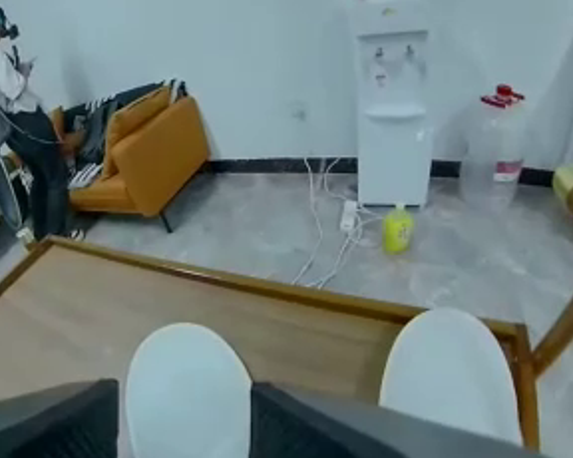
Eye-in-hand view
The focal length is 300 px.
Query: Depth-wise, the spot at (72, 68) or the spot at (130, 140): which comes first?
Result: spot at (130, 140)
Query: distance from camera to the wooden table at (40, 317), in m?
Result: 0.28
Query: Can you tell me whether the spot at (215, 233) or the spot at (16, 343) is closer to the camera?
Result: spot at (16, 343)
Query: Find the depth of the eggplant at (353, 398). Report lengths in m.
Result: eggplant not visible
